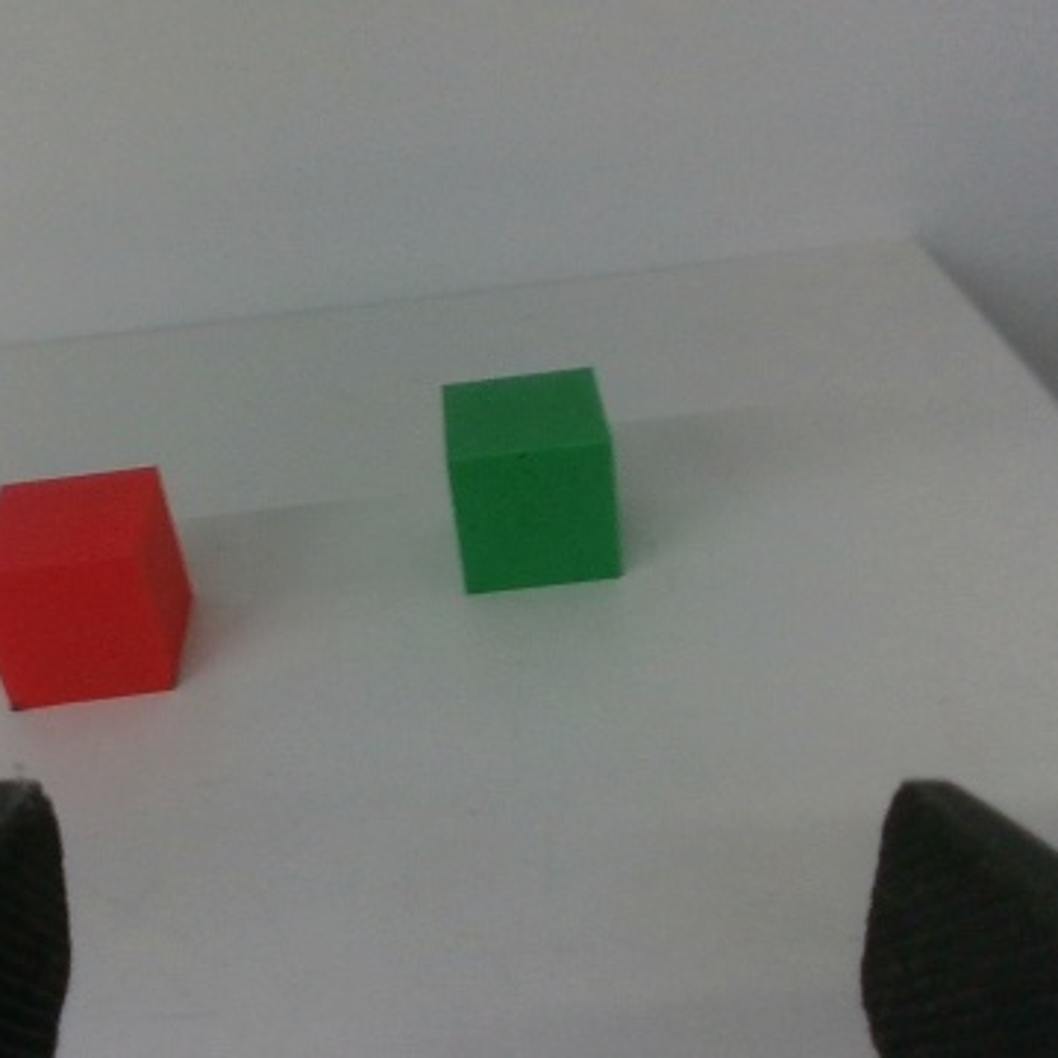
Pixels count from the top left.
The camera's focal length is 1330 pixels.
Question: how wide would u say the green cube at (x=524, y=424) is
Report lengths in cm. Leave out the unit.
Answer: 4.8

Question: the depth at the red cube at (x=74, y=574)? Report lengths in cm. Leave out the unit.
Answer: 37.1

